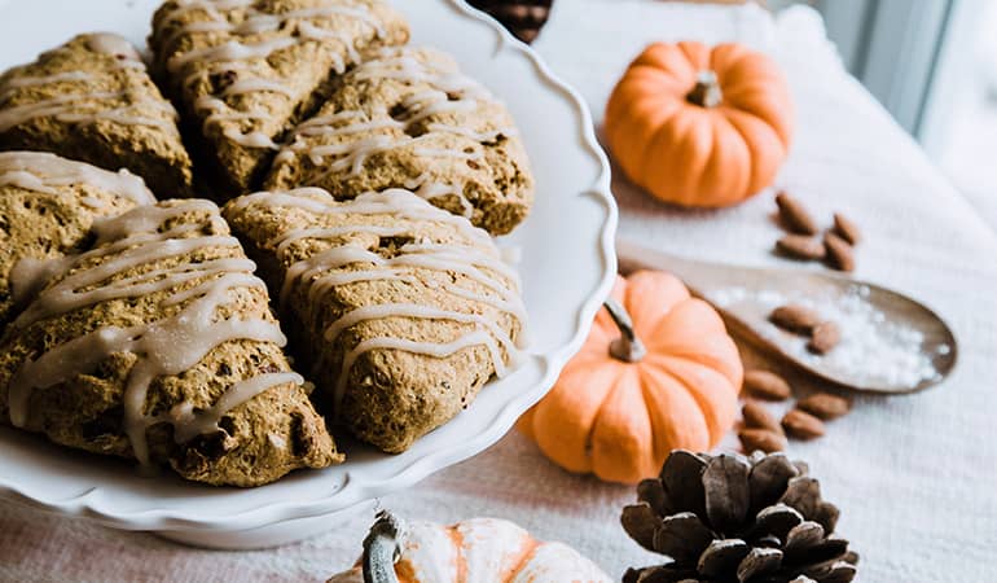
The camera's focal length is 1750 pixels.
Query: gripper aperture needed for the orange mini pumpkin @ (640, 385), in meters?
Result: about 0.080 meters
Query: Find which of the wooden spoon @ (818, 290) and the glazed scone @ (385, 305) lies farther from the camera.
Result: the wooden spoon
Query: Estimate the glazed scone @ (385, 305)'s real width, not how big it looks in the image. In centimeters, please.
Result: about 9.5 centimeters
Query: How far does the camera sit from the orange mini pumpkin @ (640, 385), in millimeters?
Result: about 648 millimeters
